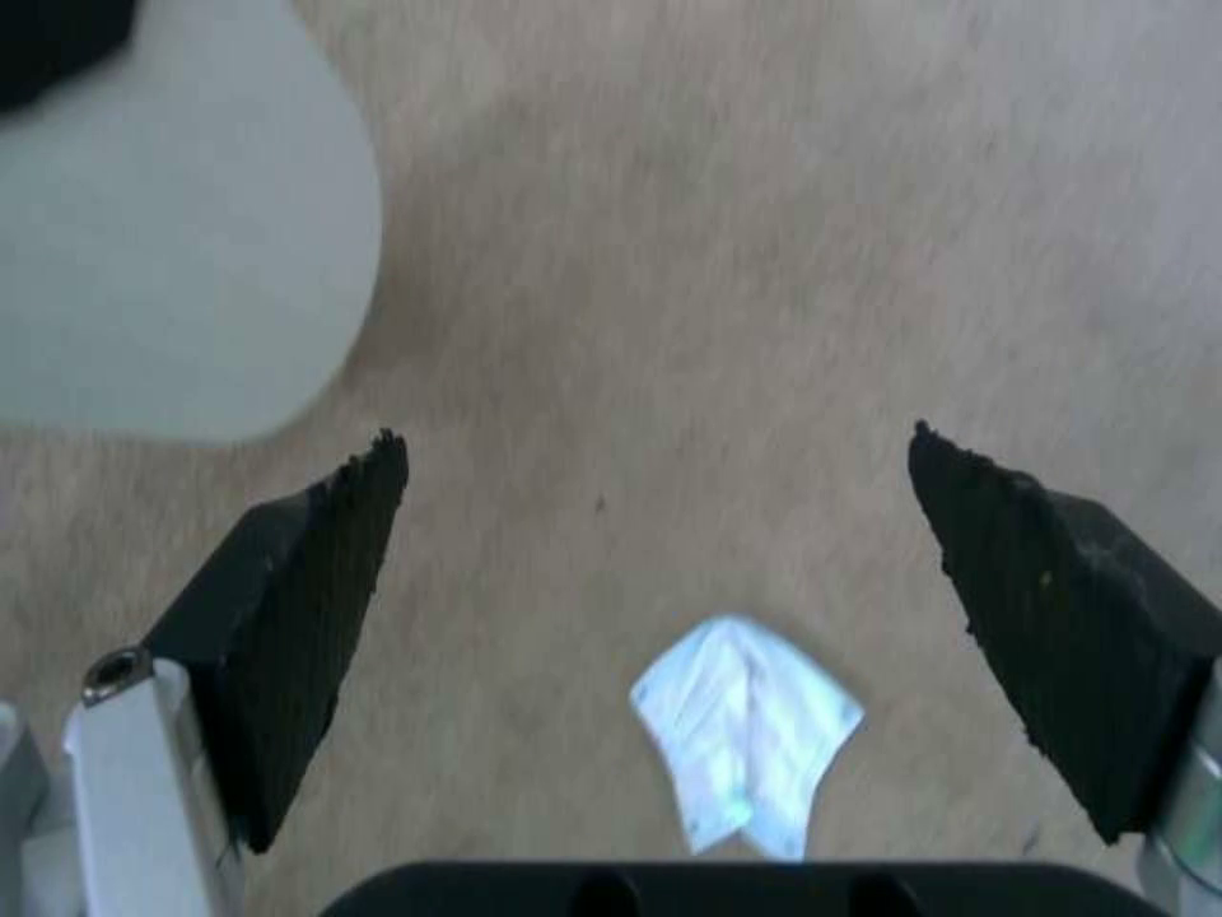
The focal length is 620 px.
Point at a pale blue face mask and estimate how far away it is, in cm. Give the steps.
Pixel: (749, 724)
Endpoints: (631, 697), (820, 778)
Apparent size = sqrt((820 - 631)^2 + (778 - 697)^2) = 206 px
Actual size ≈ 12.0 cm
Distance from the camera = focal length * actual size / apparent size = 620 * 12.0 / 206 = 36.1 cm
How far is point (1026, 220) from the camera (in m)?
0.49
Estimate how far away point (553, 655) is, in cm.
42.1
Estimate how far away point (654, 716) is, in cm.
39.0
